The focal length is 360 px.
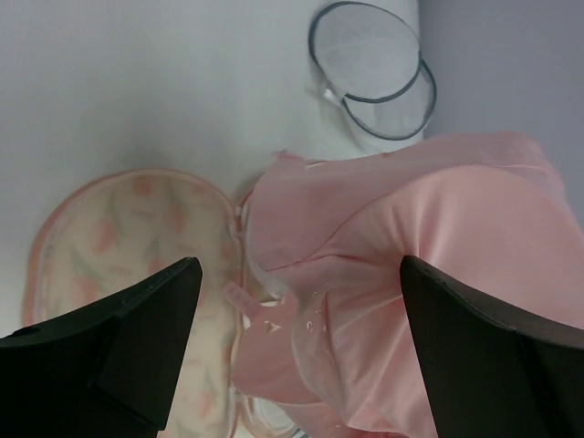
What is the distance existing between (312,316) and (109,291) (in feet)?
0.74

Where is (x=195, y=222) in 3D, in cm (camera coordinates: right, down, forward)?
(-10.2, 0.3, 36.0)

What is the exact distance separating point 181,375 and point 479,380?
33.5 cm

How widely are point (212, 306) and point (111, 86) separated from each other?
22.9cm

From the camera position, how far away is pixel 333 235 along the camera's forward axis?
14.7 cm

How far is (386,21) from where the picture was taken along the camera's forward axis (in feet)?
1.65

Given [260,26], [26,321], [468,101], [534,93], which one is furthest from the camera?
[468,101]

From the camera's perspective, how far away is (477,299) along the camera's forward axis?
0.310ft

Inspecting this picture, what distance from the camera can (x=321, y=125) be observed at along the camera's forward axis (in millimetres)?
509

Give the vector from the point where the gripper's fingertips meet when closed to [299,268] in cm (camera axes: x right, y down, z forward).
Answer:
(0.0, 0.2, 0.2)

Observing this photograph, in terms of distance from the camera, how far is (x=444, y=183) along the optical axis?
14.4 centimetres

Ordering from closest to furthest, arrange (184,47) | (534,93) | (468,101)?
(184,47) → (534,93) → (468,101)

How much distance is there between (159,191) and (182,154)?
0.148 feet

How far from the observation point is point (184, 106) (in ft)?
1.16

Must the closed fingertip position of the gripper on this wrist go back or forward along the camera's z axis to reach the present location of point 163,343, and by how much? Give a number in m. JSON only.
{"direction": "back", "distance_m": 0.038}

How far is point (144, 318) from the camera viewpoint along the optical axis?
0.10 m

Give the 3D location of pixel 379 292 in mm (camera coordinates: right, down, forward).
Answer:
(34, 30, 147)

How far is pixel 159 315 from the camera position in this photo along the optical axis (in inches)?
4.21

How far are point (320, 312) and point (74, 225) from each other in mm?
232

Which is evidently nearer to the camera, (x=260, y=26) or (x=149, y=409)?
(x=149, y=409)

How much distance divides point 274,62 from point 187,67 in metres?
0.12

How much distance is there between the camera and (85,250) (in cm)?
28.8

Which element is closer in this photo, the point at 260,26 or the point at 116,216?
the point at 116,216

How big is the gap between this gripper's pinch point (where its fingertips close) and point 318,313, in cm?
2.3

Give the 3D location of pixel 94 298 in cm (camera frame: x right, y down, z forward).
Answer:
(-16.9, 6.6, 29.5)

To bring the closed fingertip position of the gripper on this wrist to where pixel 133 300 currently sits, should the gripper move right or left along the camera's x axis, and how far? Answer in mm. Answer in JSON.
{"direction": "left", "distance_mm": 45}

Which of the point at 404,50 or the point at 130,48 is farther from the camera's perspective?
the point at 404,50
